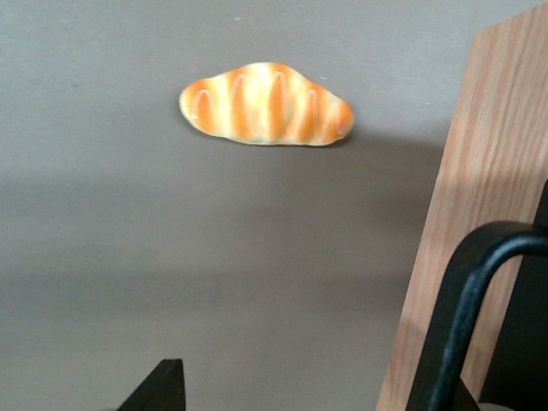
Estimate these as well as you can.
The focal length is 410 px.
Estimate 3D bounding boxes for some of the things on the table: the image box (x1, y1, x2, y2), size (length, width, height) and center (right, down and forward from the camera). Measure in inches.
- toy bread: [179, 62, 354, 146]; [5.1, 2.3, 1.5]; [-0.1, -3.1, 12.9] in

